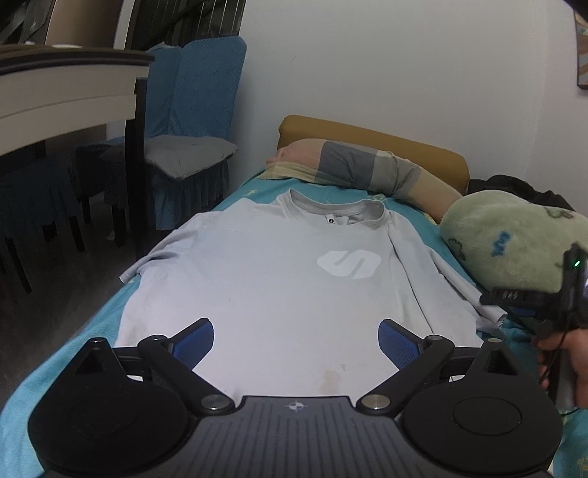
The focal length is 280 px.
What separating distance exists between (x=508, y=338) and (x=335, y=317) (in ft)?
0.953

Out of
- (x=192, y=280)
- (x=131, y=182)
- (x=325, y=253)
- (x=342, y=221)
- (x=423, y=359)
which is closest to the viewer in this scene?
(x=423, y=359)

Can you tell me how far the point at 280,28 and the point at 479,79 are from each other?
3.112 ft

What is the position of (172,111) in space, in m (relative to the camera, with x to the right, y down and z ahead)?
(-0.577, -0.673, 1.043)

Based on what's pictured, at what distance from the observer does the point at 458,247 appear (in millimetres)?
508

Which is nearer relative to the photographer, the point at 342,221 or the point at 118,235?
the point at 342,221

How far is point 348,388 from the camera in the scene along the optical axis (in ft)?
0.725

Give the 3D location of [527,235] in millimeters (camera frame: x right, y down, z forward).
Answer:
(403, -38, 354)

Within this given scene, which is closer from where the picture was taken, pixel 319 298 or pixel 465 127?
pixel 319 298

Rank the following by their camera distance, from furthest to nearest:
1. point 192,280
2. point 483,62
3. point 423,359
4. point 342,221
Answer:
1. point 483,62
2. point 342,221
3. point 192,280
4. point 423,359

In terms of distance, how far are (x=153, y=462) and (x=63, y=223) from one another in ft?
5.296

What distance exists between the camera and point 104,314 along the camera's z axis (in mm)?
275

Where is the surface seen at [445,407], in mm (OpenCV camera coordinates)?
(36, 37, 53)

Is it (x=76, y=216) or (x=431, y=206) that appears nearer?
(x=431, y=206)

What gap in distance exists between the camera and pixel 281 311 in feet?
0.983

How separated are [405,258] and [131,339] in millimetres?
402

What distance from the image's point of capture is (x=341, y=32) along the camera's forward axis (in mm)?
907

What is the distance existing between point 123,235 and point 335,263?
1.026m

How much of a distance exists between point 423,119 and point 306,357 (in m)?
1.176

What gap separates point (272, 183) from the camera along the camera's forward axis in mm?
692

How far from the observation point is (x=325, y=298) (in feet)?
1.075

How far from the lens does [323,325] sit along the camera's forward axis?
0.947 ft

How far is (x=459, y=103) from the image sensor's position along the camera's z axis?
3.066 ft
